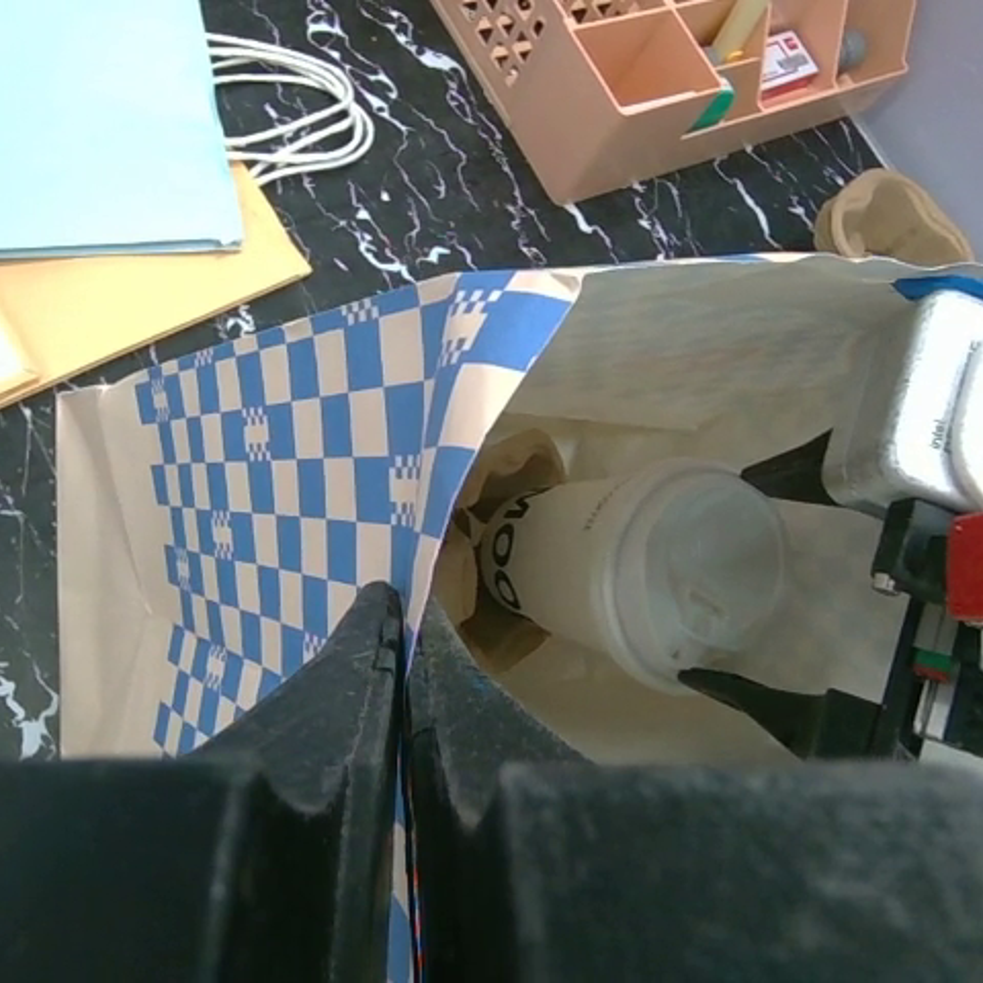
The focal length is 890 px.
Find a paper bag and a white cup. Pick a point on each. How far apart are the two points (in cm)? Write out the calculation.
Paper bag: pixel (265, 465), depth: about 19.0 cm
White cup: pixel (637, 558), depth: about 31.2 cm
Offset across the image: about 11.4 cm
Depth offset = 31.2 - 19.0 = 12.2 cm
Distance = sqrt(offset across the image^2 + depth offset^2) = sqrt(11.4^2 + 12.2^2) = 16.7 cm
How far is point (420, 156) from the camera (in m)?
0.56
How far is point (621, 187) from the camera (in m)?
0.60
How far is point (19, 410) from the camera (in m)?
0.44
